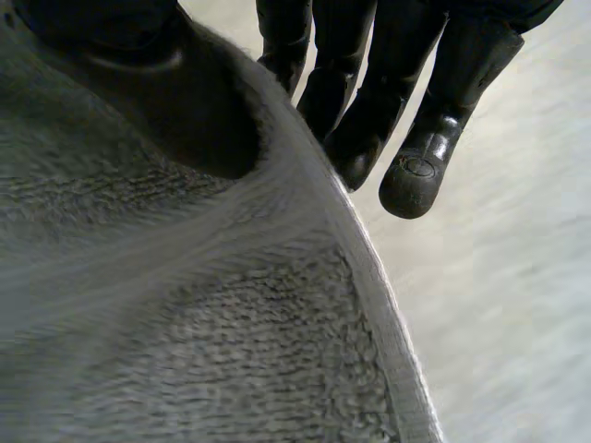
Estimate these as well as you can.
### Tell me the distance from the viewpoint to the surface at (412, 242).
Roughly 0.570 m.

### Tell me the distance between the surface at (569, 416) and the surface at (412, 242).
I'd say 0.316 m.

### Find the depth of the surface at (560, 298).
Depth: 0.537 m.

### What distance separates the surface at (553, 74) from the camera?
Close to 0.599 m.

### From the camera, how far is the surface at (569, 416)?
Somewhere near 0.501 m.

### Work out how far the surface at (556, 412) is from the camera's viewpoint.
The surface at (556, 412) sits about 0.504 m away.

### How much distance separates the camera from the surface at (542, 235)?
Estimated at 0.558 m.

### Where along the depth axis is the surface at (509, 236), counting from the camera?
Depth: 0.563 m.

